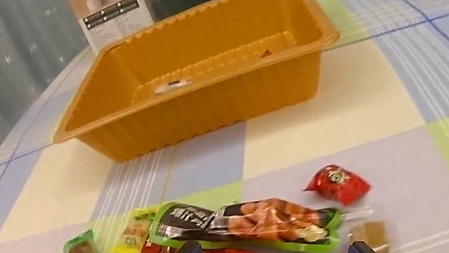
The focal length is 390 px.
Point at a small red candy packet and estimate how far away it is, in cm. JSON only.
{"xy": [337, 184], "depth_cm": 24.8}
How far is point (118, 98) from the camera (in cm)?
45.1
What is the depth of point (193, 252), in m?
0.12
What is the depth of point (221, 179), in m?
0.31
